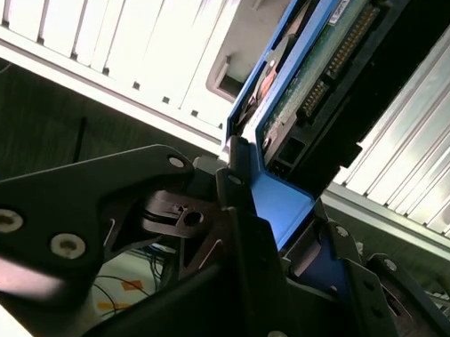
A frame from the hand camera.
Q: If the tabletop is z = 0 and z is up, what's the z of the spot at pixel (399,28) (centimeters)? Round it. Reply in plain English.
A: Measured up from the tabletop, the spot at pixel (399,28) is at 34 cm.
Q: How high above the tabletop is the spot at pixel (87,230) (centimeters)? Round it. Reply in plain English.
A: Relative to the tabletop, the height of the spot at pixel (87,230) is 40 cm.
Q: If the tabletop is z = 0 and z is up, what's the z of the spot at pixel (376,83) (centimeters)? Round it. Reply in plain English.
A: Relative to the tabletop, the height of the spot at pixel (376,83) is 34 cm.
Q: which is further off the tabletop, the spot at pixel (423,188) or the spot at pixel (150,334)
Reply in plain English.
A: The one that's higher is the spot at pixel (150,334).
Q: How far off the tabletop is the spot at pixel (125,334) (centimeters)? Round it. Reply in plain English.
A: Measured up from the tabletop, the spot at pixel (125,334) is at 42 cm.
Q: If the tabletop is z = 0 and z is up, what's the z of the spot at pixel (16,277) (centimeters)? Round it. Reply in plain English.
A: The spot at pixel (16,277) is 41 cm above the tabletop.
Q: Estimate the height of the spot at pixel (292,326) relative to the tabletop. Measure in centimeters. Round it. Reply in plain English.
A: Measured up from the tabletop, the spot at pixel (292,326) is at 41 cm.
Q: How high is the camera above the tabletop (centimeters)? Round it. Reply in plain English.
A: The lens's height over the tabletop is 46 cm.
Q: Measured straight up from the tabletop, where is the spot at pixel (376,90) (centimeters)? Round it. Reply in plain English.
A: Relative to the tabletop, the height of the spot at pixel (376,90) is 34 cm.
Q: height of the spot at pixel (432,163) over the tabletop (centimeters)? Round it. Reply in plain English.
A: Measured up from the tabletop, the spot at pixel (432,163) is at 0 cm.
